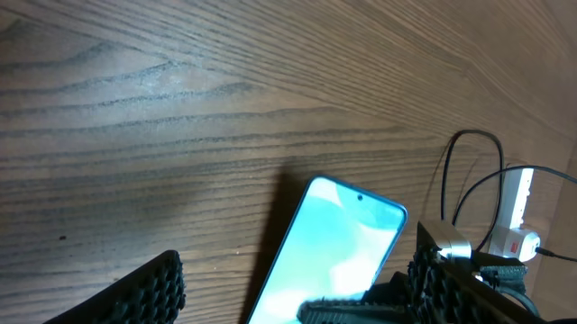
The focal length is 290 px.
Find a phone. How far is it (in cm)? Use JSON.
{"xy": [347, 224], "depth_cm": 20.9}
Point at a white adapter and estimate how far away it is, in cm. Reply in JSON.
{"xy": [516, 241], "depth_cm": 48.9}
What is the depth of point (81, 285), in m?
0.16
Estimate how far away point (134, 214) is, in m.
0.17
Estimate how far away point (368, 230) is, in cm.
20.9
